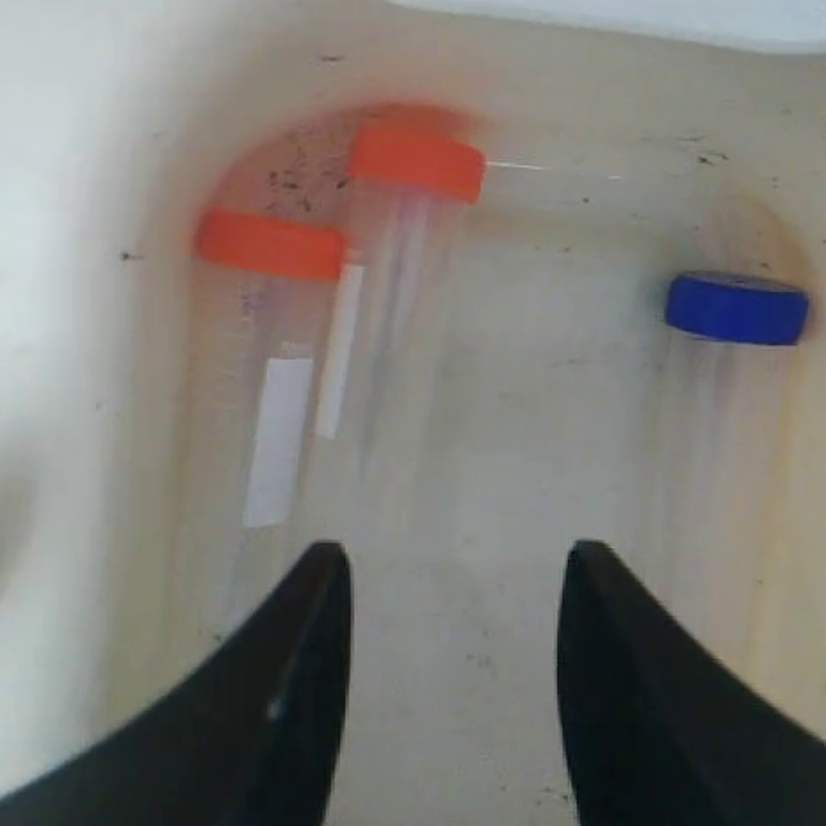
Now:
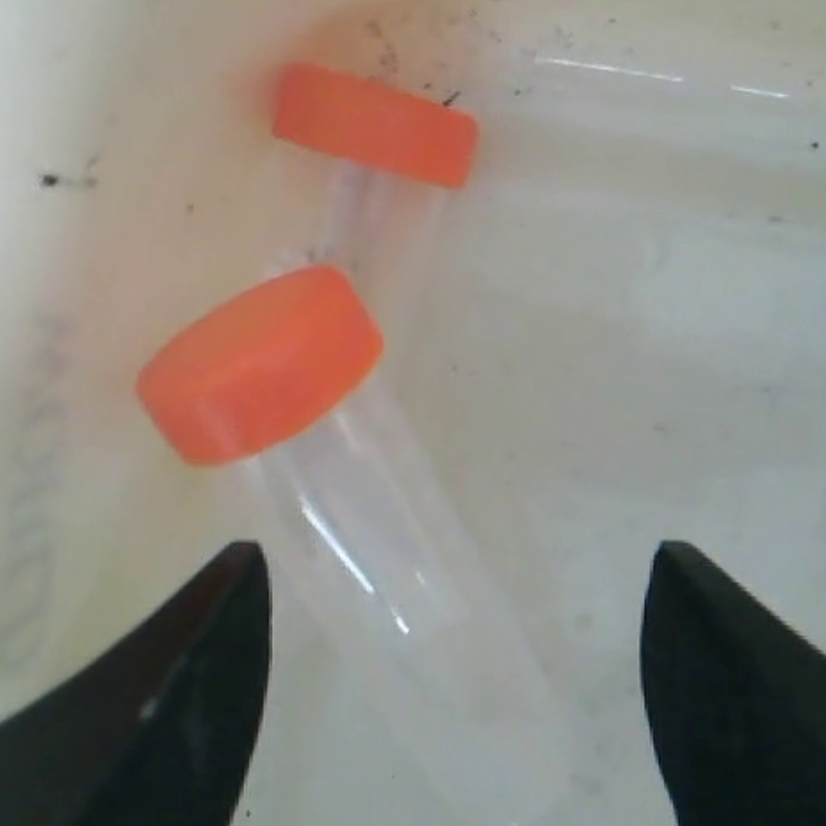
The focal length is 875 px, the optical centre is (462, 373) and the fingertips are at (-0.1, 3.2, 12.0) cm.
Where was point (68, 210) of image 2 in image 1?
[130, 275]
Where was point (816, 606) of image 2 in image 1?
[607, 507]
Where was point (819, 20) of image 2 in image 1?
[578, 124]
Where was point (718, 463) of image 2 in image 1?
[543, 417]
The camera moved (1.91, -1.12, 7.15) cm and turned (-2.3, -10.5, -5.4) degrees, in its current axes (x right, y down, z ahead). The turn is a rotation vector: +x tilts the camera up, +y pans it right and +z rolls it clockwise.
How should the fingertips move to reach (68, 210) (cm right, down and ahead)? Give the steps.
Same point in image 1: (130, 275)
Lens distortion: small
Corrected for the turn = (130, 275) rotated by (2.3, 10.5, 5.4) degrees = (313, 223)
Parallax in x = 313 - 68 = 245 px
Pixels from centre = 313 - 462 = -149 px
Depth = (focal length × move right - pixels from centre × move ahead) / parallax = (875 × 1.91 - (-149) × 7.15) / 245 = (1671.25 - (-1065.35)) / 245 = 2736.6 / 245 = 11.2 cm
Right of the camera = (x - centre x) × depth / focal length = (68 - 462) × 11.2 / 875 = -5.0 cm
Down from the camera = (y - centre y) × depth / focal length = (210 - 373) × 11.2 / 875 = -2.1 cm
Offset = (right, down, depth) - fingertips = (-5.0, -2.1, 11.2) - (-0.1, 3.2, 12.0) = (-4.9, -5.3, -0.8) cm
Between the fingers? no
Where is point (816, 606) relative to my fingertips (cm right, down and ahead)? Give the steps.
Same point in image 1: (607, 507)
Lens distortion: small
Corrected for the turn = (607, 507) rotated by (2.3, 10.5, 5.4) degrees = (765, 498)
Parallax in y = 498 - 606 = -108 px
Pixels from centre = 498 - 373 = 125 px
Depth = (focal length × move down - pixels from centre × move ahead) / parallax = (875 × (-1.12) - 125 × 7.15) / (-108) = (-980 - 893.75) / (-108) = -1873.75 / (-108) = 17.3 cm
Right of the camera = (x - centre x) × depth / focal length = (816 - 462) × 17.3 / 875 = 7.0 cm
Down from the camera = (y - centre y) × depth / focal length = (606 - 373) × 17.3 / 875 = 4.6 cm
Offset = (right, down, depth) - fingertips = (7.0, 4.6, 17.3) - (-0.1, 3.2, 12.0) = (7.1, 1.4, 5.3) cm
Between the fingers? no
